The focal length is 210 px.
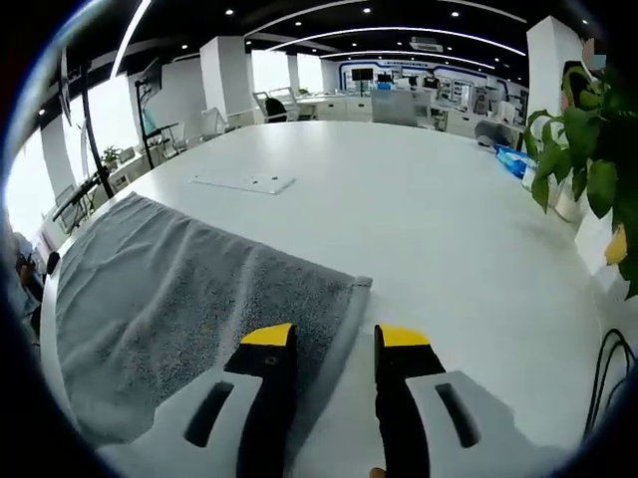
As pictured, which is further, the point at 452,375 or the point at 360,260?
the point at 360,260

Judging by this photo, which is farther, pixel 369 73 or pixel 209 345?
pixel 369 73

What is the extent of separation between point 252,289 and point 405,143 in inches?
18.75

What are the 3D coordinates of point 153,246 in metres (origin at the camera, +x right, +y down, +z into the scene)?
(-0.238, 0.019, 0.208)

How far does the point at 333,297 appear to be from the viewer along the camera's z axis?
149 mm

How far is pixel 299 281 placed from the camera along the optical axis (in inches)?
6.41

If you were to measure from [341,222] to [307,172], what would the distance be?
0.505ft

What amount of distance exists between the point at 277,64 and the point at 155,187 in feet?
20.130

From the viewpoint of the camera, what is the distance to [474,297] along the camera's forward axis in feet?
0.440

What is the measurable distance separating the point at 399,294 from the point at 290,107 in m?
2.777

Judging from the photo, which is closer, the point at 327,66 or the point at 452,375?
the point at 452,375

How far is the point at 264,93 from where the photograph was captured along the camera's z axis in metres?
2.089

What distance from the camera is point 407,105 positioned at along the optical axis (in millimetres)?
1776

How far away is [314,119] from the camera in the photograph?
257.6 centimetres

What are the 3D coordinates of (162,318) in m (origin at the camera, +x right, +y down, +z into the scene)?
(-0.146, 0.075, 0.129)

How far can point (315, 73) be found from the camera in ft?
16.563

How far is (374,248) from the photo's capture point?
0.188 m

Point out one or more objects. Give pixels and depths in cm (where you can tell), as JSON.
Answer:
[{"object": "potted plant", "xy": [598, 138]}, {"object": "towel", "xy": [188, 298], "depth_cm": 14.8}, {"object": "flat white plate", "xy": [243, 182], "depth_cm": 32.9}]
